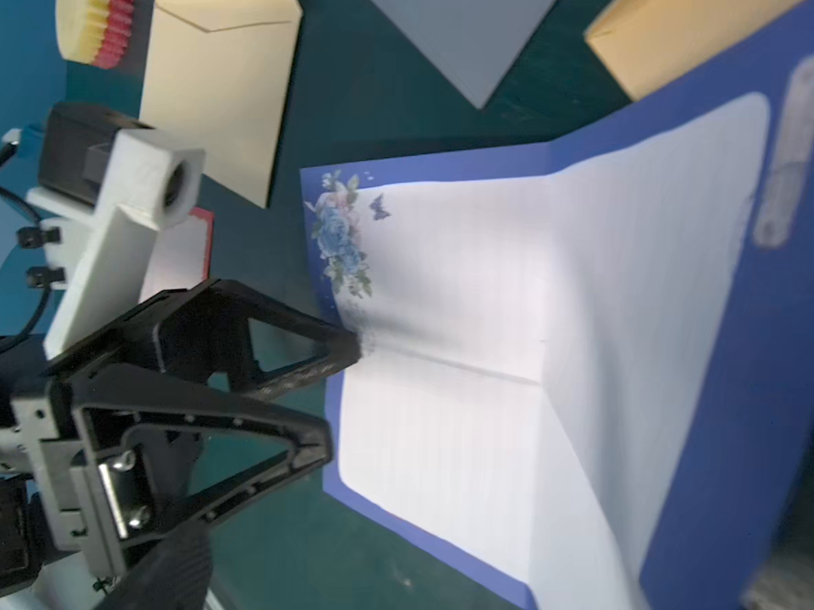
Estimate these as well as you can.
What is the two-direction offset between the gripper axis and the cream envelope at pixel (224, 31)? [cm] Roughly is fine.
12 centimeters to the left, 9 centimeters up
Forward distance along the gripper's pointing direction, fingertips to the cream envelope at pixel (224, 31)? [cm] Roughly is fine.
Around 30 centimeters
